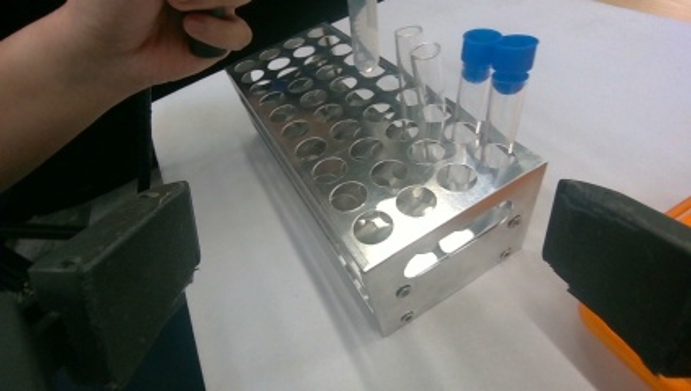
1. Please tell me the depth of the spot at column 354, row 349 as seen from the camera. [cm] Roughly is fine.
20 cm.
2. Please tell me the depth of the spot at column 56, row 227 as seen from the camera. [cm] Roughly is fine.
121 cm.
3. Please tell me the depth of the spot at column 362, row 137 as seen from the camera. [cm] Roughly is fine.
20 cm.
